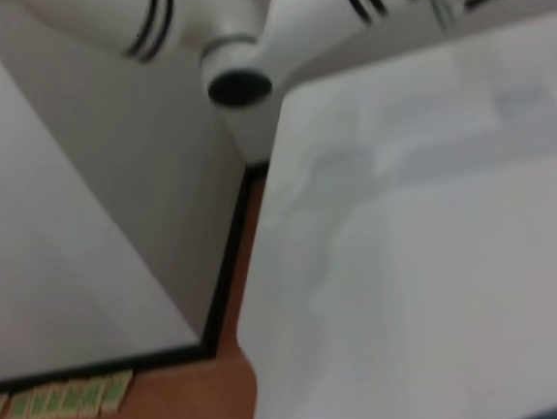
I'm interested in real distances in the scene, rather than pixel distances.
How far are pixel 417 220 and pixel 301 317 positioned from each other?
0.12 meters

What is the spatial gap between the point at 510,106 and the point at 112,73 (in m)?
1.00

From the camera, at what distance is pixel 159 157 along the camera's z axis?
1427 millimetres

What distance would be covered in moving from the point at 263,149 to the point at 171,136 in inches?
17.79

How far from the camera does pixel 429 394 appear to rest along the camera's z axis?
1.094 feet

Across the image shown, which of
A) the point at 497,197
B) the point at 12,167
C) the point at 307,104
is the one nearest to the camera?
the point at 497,197

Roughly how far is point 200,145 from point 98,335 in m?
0.57

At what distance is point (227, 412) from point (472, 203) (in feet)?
3.33

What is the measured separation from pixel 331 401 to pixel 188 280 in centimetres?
112.2

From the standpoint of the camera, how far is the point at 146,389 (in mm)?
1460

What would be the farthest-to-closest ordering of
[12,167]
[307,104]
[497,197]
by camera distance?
[12,167] > [307,104] > [497,197]

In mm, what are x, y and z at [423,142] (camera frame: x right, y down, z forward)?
(130, -60, 525)

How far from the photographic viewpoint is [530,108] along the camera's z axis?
50.8 centimetres

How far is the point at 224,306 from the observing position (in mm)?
1560

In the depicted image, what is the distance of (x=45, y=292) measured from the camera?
136.4 cm

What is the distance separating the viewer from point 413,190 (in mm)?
478

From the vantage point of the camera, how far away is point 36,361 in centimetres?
154.5

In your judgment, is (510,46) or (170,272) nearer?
(510,46)

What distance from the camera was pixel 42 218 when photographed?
1218 millimetres

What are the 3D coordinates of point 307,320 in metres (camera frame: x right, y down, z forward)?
(0.020, 0.077, 0.407)

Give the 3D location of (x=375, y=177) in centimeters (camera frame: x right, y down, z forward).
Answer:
(8.4, -2.7, 50.9)

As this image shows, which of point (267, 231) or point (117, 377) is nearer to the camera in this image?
point (267, 231)

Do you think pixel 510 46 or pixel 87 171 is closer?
pixel 510 46
